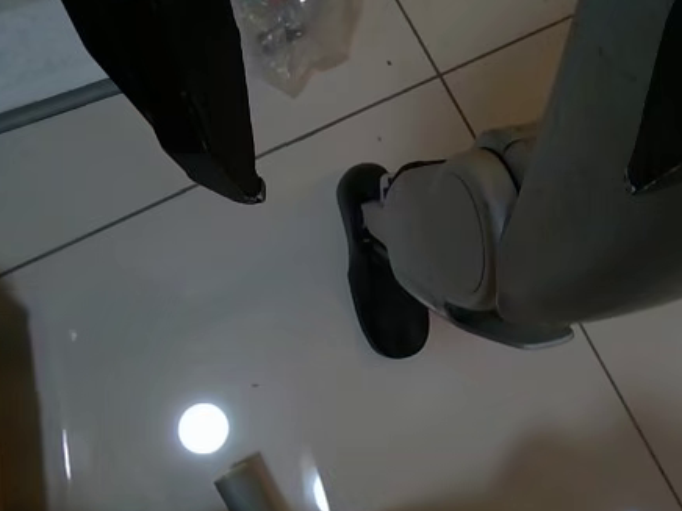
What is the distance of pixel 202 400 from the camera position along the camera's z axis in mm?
582

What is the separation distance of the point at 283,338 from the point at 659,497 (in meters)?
0.42

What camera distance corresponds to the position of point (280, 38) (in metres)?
0.61

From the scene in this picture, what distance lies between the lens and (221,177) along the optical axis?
0.330 feet

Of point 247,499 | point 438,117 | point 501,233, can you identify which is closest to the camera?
point 501,233

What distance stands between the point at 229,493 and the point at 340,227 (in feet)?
0.86

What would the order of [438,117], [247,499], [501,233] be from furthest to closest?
[438,117] → [247,499] → [501,233]

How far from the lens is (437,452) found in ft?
1.94

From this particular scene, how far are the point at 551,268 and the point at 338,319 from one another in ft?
1.27

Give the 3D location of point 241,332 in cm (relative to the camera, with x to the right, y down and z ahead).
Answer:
(-9.3, 7.3, 59.4)

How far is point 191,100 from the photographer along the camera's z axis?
83 mm

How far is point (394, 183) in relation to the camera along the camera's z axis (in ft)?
1.40

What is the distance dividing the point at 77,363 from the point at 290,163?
0.27 metres

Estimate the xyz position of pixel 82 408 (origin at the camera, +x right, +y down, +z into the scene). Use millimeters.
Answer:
(-234, 139, 573)

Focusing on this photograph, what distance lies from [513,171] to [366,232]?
31.9 cm

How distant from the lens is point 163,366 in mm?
584

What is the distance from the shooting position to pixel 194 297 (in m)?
0.59

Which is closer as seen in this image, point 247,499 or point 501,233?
point 501,233

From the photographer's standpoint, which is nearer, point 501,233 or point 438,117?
point 501,233

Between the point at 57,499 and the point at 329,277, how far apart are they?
313 mm

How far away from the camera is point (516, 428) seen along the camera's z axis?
1.971ft

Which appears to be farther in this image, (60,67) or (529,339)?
(60,67)

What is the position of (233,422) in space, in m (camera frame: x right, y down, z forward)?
(-0.099, 0.156, 0.581)
